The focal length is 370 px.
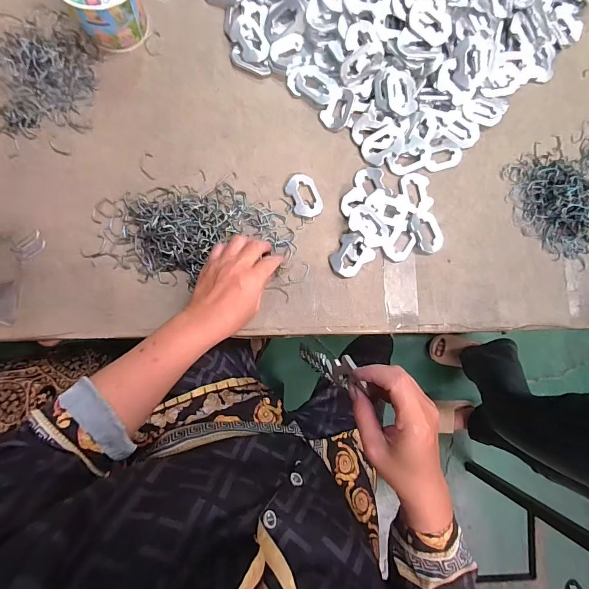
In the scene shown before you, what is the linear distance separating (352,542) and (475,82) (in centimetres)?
56.2

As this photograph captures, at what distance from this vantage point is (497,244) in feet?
1.682

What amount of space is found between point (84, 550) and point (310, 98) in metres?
0.535

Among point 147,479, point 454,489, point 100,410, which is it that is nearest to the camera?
point 147,479

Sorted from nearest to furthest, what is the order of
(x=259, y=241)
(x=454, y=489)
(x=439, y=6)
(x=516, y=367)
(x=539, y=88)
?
(x=259, y=241) < (x=439, y=6) < (x=539, y=88) < (x=516, y=367) < (x=454, y=489)

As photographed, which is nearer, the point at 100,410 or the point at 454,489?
the point at 100,410

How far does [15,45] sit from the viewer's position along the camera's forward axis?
490mm

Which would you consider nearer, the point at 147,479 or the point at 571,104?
the point at 147,479

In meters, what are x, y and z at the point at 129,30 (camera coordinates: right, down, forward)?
(-0.208, -0.336, 0.485)

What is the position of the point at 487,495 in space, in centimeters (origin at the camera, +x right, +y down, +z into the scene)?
(75.2, 78.1, 136.5)

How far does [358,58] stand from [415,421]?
473 mm

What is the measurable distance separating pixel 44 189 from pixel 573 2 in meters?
0.820

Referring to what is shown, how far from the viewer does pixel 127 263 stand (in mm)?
474

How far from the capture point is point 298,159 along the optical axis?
506mm

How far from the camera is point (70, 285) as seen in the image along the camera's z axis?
1.540ft

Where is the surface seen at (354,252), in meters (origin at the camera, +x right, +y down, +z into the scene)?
(0.082, -0.056, 0.488)

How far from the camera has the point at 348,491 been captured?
0.524 m

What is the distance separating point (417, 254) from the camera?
0.502 metres

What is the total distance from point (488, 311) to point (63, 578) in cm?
51.0

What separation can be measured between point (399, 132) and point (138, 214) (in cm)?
36.3

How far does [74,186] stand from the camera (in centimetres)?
48.0

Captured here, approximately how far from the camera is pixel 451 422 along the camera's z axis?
1.211 m

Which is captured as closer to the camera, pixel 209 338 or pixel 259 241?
pixel 209 338
